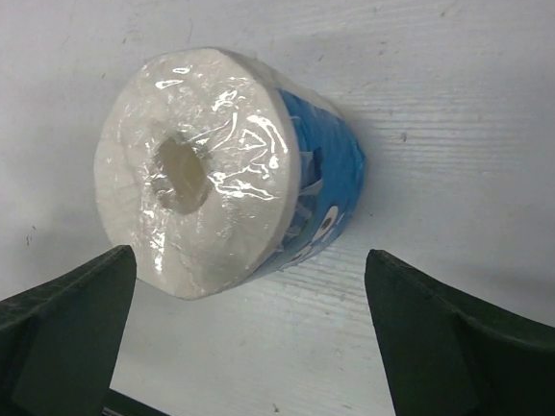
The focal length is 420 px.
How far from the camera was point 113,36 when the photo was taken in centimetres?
32.7

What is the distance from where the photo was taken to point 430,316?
9.6cm

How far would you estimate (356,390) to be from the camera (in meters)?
0.257

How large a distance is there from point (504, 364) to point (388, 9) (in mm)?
220

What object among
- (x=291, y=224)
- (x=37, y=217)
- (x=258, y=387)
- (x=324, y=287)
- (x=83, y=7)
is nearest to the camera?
(x=291, y=224)

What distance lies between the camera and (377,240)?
247 mm

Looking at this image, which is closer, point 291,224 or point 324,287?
point 291,224

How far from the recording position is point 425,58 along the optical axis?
23.1cm

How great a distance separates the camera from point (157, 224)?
18.4cm

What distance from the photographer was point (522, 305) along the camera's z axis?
218 millimetres

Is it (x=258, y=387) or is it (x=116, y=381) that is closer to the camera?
(x=258, y=387)

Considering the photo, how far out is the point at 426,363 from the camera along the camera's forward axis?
98mm

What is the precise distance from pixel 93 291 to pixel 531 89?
219mm

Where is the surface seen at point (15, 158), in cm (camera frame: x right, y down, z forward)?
(-25.3, -4.8, 38.8)

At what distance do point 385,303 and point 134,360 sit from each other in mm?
272

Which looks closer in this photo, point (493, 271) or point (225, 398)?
point (493, 271)

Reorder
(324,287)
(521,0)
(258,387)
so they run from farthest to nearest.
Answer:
(258,387) → (324,287) → (521,0)

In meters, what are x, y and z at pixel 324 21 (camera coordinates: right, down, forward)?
(0.028, -0.114, 0.254)

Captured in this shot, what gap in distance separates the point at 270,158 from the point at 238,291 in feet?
0.503

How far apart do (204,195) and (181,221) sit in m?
0.017

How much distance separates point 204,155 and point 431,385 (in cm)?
11.7

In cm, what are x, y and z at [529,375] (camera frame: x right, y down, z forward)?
(3.7, 2.5, 6.3)

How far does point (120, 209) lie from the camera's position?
19.5 cm
